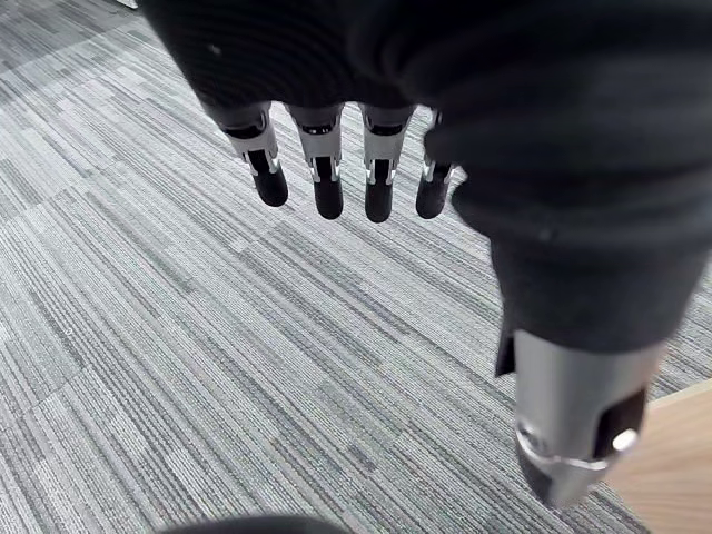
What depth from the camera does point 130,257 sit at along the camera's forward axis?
695 millimetres

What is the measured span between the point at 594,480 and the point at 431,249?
67.0cm

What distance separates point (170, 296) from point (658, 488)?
0.765m

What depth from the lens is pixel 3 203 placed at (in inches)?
30.60

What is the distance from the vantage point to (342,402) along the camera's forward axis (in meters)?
0.540

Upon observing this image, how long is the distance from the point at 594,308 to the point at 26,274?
3.068ft

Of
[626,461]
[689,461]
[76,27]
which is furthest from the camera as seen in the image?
[76,27]

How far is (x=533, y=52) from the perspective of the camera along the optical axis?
33mm

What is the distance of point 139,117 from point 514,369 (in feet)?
4.047

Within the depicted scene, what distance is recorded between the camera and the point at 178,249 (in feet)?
2.331

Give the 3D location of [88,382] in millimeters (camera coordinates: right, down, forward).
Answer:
(-448, 169, 546)

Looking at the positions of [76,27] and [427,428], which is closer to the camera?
[427,428]

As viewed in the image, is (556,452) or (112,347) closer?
(556,452)

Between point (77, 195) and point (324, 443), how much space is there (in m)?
0.814

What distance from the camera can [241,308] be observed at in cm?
63.3

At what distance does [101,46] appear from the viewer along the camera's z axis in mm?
1225

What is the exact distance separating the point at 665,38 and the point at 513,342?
0.149 feet

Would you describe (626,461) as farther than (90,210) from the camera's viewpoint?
No

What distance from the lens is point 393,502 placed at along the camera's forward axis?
0.466 metres

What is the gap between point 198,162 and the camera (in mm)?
868

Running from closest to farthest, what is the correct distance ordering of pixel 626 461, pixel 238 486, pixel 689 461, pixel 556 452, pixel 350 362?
pixel 556 452, pixel 689 461, pixel 626 461, pixel 238 486, pixel 350 362

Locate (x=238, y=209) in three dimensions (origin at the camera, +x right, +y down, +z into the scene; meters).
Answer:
(-0.293, -0.158, 0.780)

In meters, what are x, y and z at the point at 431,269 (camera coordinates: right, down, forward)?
(0.136, -0.017, 0.692)
